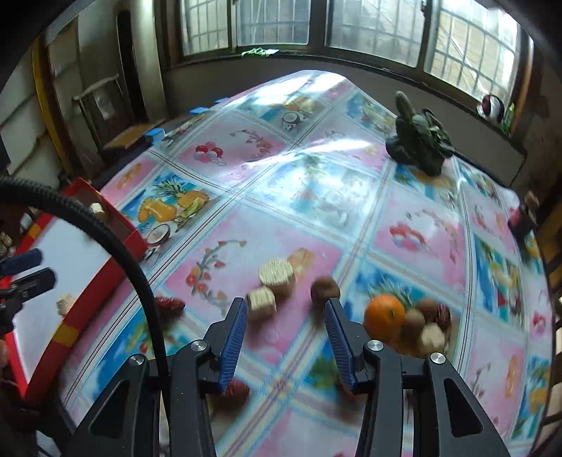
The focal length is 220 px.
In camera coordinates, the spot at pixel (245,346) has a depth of six inches.
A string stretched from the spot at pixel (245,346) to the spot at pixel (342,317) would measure four inches.
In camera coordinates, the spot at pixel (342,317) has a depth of four inches.
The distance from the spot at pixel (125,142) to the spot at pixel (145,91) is twenty-two inches.
